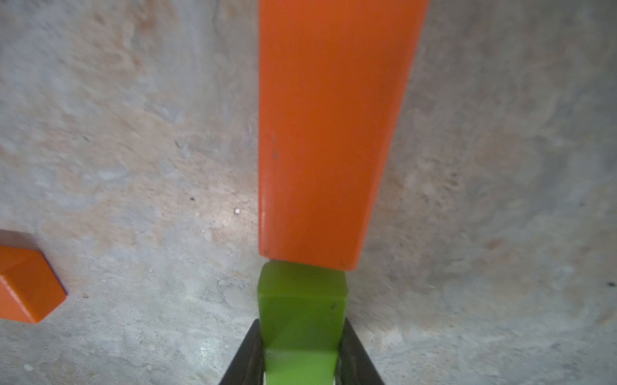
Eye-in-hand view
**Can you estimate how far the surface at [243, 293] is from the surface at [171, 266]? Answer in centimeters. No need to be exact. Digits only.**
3

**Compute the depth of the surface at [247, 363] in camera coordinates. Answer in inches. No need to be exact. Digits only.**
3

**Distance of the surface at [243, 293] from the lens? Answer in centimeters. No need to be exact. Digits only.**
10

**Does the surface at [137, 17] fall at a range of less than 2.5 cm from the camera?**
No.

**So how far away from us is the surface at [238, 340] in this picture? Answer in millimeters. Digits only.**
114

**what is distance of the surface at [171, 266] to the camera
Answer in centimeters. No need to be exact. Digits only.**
9

